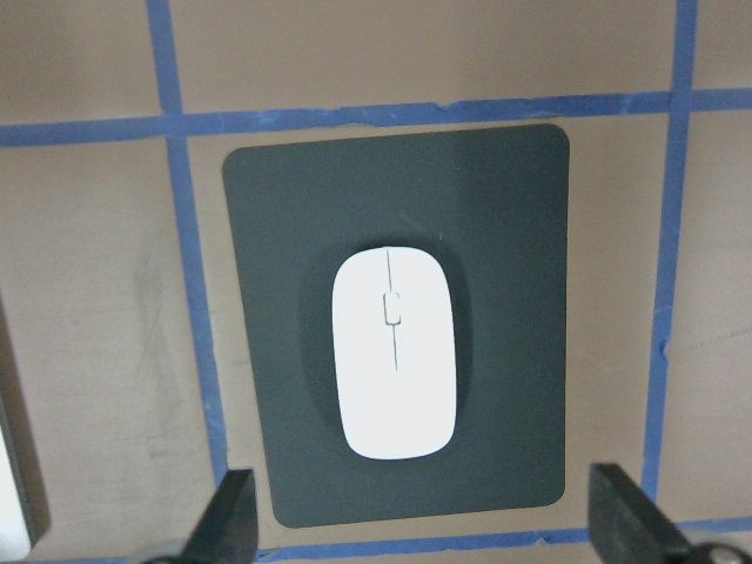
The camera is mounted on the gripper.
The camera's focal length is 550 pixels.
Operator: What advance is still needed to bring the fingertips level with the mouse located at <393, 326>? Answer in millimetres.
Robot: 100
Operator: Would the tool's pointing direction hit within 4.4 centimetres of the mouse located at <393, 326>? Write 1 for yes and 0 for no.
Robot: 1
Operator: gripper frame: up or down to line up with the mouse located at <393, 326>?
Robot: up
